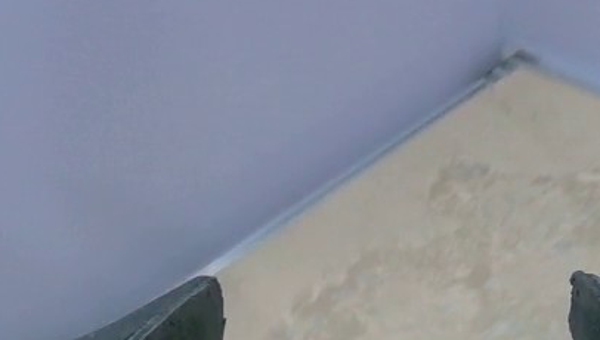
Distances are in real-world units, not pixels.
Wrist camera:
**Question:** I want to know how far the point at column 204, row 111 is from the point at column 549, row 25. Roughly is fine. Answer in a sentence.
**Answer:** The 3D distance between the point at column 204, row 111 and the point at column 549, row 25 comes to 17 inches.

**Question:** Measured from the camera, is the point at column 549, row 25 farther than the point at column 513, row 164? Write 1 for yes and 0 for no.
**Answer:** 1

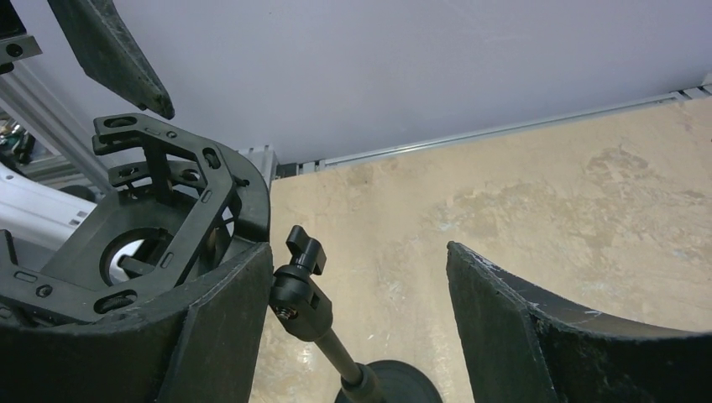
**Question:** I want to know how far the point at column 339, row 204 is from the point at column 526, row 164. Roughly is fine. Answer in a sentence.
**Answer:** The 3D distance between the point at column 339, row 204 and the point at column 526, row 164 comes to 11 inches.

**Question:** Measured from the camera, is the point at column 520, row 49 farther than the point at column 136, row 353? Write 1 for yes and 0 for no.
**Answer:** 1

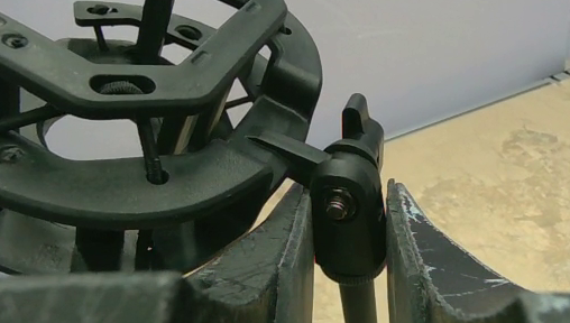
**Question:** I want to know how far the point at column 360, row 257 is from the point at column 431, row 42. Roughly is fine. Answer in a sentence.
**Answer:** The 3D distance between the point at column 360, row 257 and the point at column 431, row 42 comes to 23 inches.

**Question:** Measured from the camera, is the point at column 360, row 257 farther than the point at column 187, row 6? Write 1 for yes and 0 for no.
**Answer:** 0

